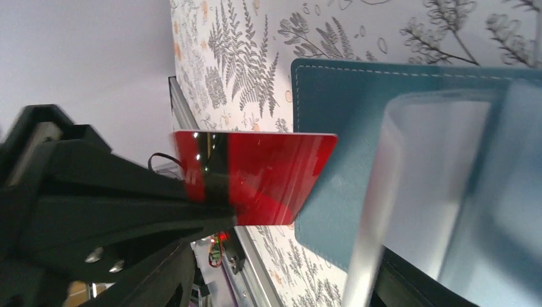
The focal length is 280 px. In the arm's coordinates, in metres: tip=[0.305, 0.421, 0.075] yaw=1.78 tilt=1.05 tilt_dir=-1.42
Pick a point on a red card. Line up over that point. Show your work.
Red card: at (251, 169)
Spot straight below the gripper: (402, 203)
Gap right in the image ≈ -0.023 m
Gap up in the image ≈ 0.023 m
Image right, in the arm's axes = (cos(yaw), sin(yaw)) = (cos(1.78), sin(1.78)) = (-0.208, 0.978)
Image up, in the arm's axes = (-sin(yaw), cos(yaw)) = (-0.978, -0.208)
Move = gap right × image right + gap up × image up = -0.023 × (-0.208, 0.978) + 0.023 × (-0.978, -0.208) = (-0.018, -0.027) m
Goal = tip + move = (0.305, 0.421) + (-0.018, -0.027) = (0.287, 0.394) m
Distance to move = √((-0.018)² + (-0.027)²) = 0.032 m
Lined up before the move (within 0.02 m)? 0.032 ≥ 0.02, so no
